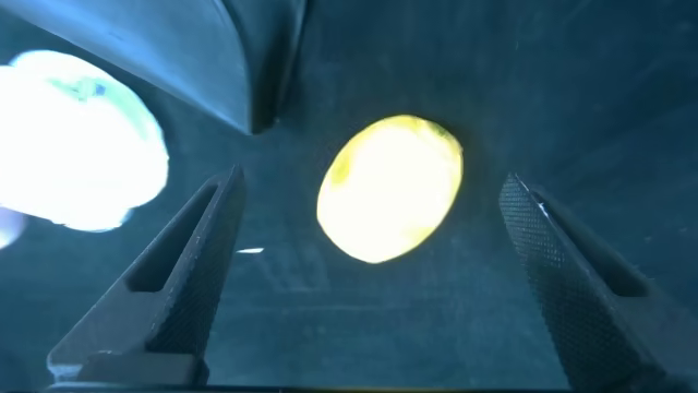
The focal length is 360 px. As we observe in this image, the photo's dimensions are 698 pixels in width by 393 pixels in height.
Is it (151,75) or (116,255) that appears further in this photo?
(116,255)

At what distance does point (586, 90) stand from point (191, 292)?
0.190 meters

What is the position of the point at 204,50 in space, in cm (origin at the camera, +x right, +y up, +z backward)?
(-6.2, 6.5, -15.4)

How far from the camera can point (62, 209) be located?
0.716 feet

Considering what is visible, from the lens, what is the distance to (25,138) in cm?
19.1

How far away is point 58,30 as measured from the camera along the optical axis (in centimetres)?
16.2

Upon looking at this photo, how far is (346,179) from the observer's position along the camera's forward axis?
162mm

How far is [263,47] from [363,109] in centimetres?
6.0

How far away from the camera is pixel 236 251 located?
0.864 ft

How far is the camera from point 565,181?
0.196m

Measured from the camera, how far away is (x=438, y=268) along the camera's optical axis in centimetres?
24.3

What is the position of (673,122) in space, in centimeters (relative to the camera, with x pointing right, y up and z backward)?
(16.0, 3.8, -17.2)

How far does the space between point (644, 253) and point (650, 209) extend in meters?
0.033

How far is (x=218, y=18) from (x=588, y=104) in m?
0.177

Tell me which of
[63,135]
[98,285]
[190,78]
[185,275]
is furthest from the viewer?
[98,285]

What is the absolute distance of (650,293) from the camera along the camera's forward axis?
0.077 m

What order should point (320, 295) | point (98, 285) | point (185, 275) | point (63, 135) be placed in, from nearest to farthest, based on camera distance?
point (185, 275), point (63, 135), point (320, 295), point (98, 285)

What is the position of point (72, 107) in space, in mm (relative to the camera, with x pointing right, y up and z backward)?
(-148, 50, -188)

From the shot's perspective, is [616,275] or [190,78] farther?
[190,78]

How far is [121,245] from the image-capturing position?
27.7 centimetres

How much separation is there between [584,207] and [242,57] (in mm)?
201

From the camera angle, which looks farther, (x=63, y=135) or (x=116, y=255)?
(x=116, y=255)

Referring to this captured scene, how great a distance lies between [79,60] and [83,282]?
0.207 meters
